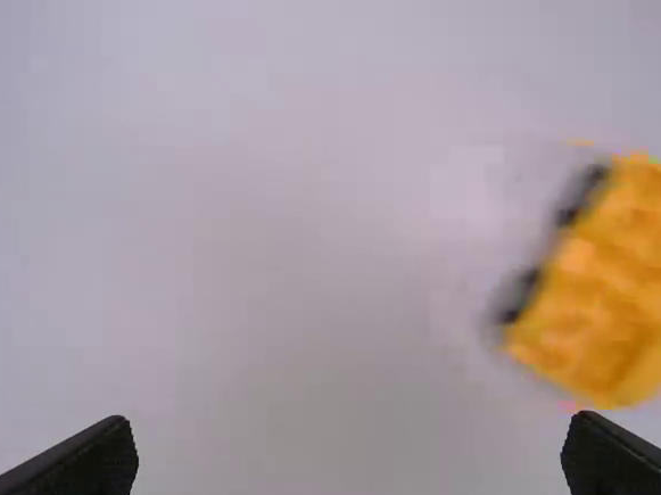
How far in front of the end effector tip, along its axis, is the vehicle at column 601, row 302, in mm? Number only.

80

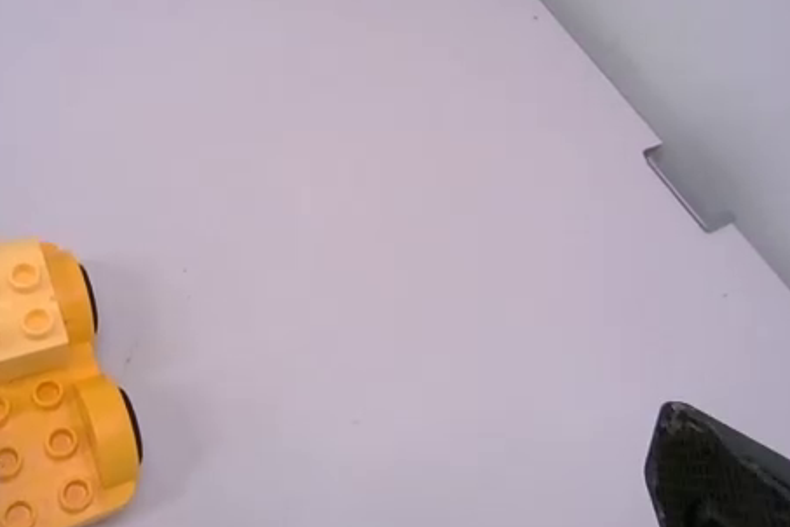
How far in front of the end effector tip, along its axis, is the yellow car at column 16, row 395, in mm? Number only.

91

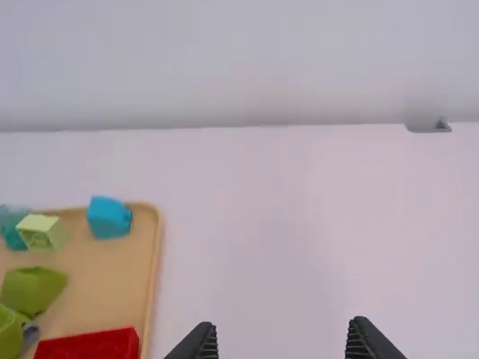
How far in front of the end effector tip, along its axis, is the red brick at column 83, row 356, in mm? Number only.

99

